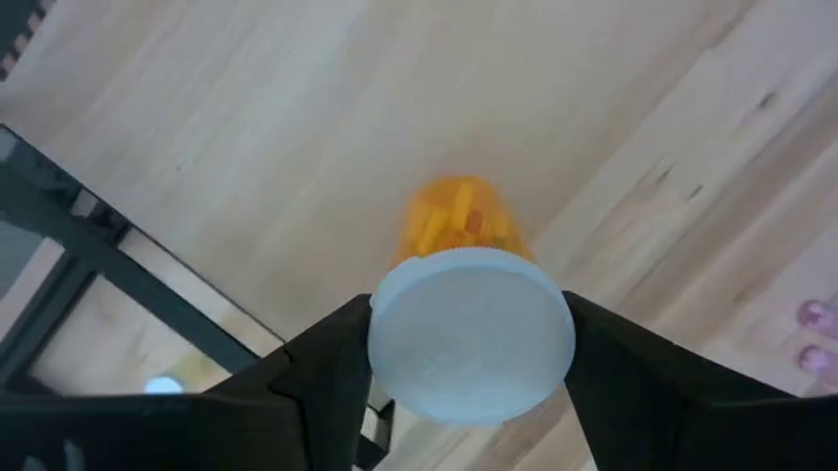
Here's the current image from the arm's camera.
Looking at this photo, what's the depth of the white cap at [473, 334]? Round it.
It's roughly 0.09 metres from the lens.
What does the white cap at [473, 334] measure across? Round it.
roughly 0.04 metres
